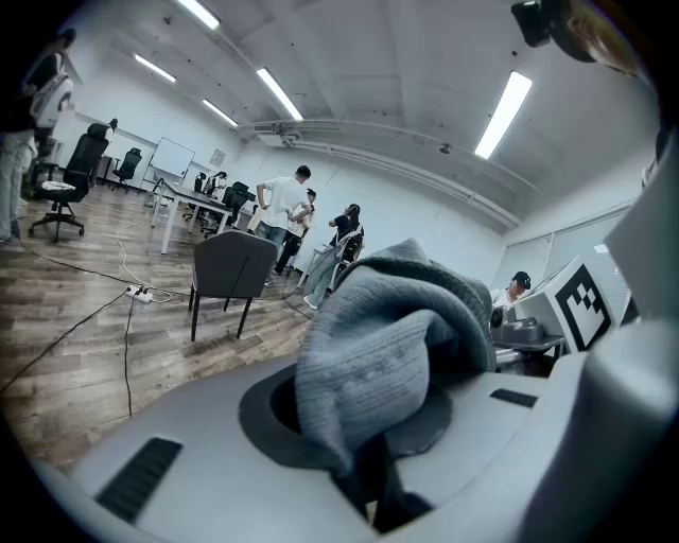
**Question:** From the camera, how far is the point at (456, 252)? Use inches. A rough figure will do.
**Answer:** About 98 inches.

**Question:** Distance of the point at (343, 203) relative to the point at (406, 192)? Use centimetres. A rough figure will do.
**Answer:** About 129 centimetres.

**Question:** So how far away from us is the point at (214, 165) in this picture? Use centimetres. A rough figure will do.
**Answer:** About 389 centimetres.

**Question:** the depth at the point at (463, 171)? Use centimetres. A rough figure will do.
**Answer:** About 214 centimetres.

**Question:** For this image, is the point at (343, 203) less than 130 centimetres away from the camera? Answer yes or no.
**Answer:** No.

